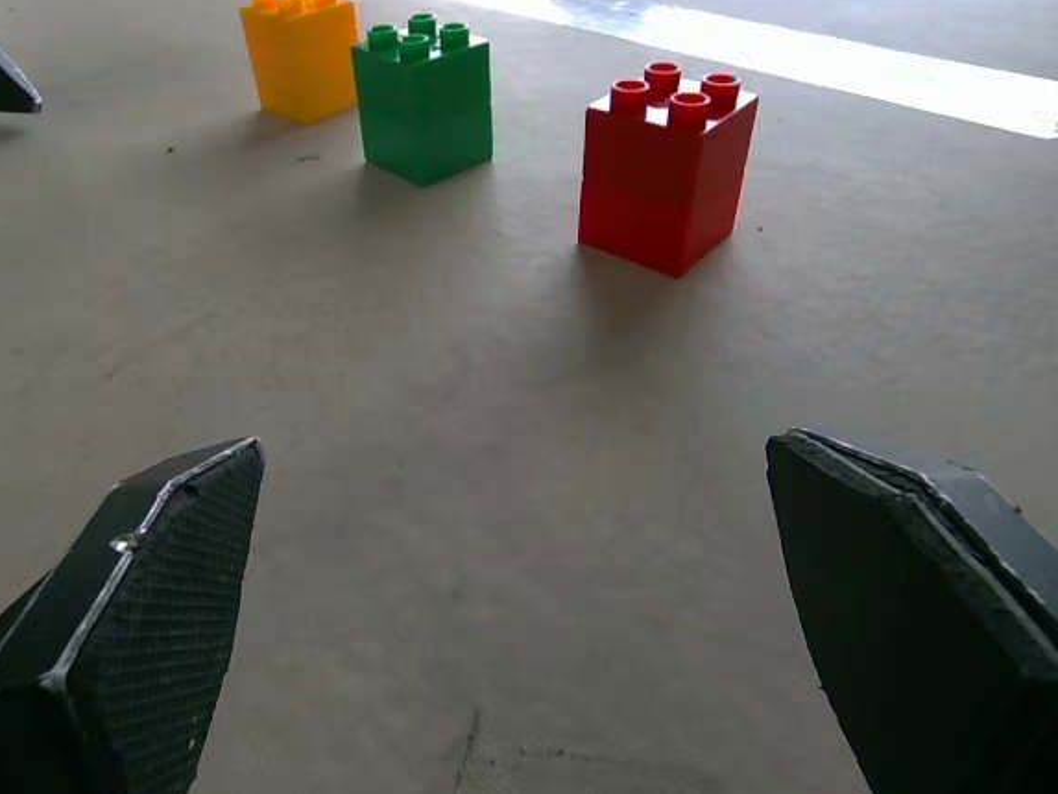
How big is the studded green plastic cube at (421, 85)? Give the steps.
Actual size: about 5.4 cm
Endpoints: (419, 13), (426, 183)
Size in the image = sqrt((426 - 419)^2 + (183 - 13)^2) = 170 px
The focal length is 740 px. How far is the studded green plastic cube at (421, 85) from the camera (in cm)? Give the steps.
Distance from the camera = focal length * actual size / size in the image = 740 * 5.4 / 170 = 23.5 cm
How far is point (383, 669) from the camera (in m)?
0.115
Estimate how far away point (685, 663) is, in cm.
11.1
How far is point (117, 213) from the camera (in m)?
0.236
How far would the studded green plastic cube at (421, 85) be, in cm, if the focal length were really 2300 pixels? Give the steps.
Distance from the camera = focal length * actual size / size in the image = 2300 * 5.4 / 170 = 73.1 cm
